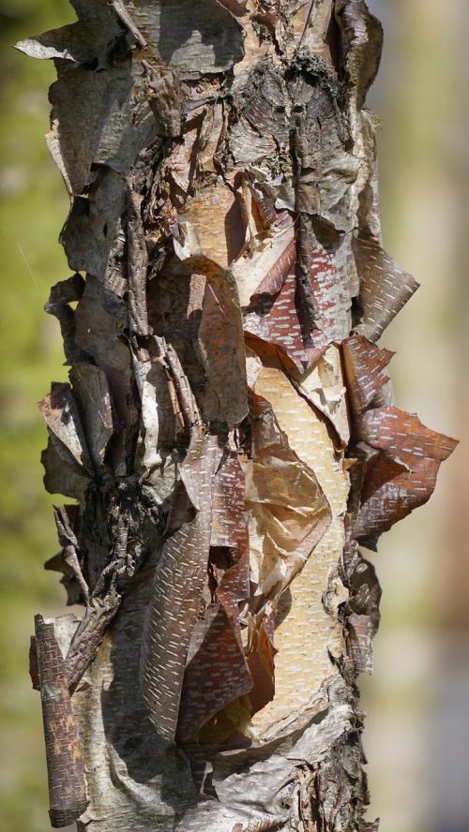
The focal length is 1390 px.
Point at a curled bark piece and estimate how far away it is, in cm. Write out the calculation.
Position in the image: (59, 732)
Endpoints: (40, 616), (70, 822)
Span in the image = √((70 − 40)² + (822 − 616)²) = 208 px
True span ≈ 8.3 cm
Distance = focal length × true span ÷ span in the image = 1390 × 8.3 ÷ 208 = 55.5 cm
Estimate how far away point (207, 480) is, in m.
0.54
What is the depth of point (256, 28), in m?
0.57
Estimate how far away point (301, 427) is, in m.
0.57
